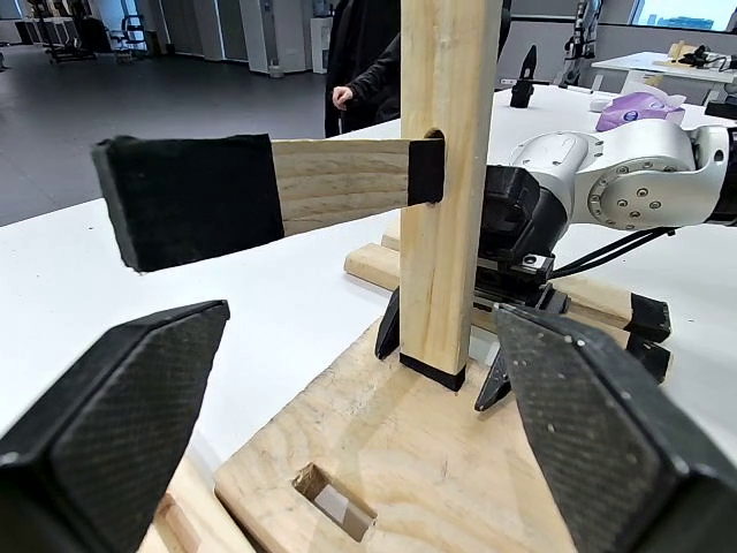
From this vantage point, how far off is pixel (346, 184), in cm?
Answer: 12.6 centimeters
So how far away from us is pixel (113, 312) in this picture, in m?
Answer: 0.274 meters
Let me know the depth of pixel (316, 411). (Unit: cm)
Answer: 18.3 centimeters
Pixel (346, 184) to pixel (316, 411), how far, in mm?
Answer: 118 millimeters
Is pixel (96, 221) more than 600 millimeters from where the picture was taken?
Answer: No
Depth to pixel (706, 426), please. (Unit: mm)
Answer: 217 millimeters
